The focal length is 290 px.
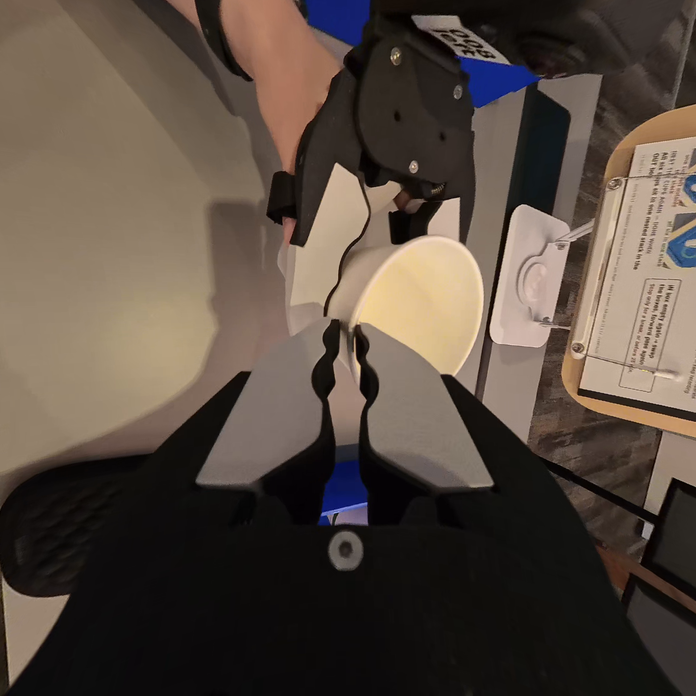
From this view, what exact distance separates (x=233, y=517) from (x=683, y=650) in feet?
3.102

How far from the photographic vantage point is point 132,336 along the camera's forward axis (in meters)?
0.276

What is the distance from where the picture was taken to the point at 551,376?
6.156ft

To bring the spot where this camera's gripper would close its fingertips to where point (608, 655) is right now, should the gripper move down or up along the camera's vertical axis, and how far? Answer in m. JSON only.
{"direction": "down", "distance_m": 0.052}

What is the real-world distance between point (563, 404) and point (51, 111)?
252.9 cm

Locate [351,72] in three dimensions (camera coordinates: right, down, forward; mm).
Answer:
(1, -124, 131)

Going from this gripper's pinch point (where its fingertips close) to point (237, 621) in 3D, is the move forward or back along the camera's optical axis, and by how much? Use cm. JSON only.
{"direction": "back", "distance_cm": 10.2}

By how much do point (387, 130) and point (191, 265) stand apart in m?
0.230

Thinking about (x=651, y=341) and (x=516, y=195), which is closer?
(x=651, y=341)

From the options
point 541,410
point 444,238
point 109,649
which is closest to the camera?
point 109,649

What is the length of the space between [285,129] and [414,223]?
0.089 m

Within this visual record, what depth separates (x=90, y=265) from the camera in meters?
0.254

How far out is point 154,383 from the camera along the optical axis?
0.291 m

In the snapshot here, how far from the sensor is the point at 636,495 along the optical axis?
2900 millimetres

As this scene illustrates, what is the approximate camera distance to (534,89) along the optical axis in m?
0.439

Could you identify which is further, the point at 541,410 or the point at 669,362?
the point at 541,410

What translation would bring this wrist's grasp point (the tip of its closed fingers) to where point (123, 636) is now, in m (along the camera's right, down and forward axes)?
(-0.030, 0.049, -0.103)

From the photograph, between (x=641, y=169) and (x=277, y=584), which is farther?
(x=641, y=169)

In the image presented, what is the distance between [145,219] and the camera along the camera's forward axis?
0.869 feet

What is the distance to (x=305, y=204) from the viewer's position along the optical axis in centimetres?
13.1

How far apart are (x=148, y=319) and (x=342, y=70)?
0.857ft

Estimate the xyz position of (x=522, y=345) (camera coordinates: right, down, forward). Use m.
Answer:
(0.317, -0.005, 0.529)

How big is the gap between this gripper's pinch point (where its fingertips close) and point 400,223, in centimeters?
9.8

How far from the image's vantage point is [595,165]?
5.630 ft

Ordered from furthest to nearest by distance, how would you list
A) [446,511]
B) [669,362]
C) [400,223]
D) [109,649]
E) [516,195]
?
1. [516,195]
2. [669,362]
3. [400,223]
4. [446,511]
5. [109,649]

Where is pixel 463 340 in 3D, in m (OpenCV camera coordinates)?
(0.068, -0.005, 0.171)

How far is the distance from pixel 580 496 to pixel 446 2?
3196 millimetres
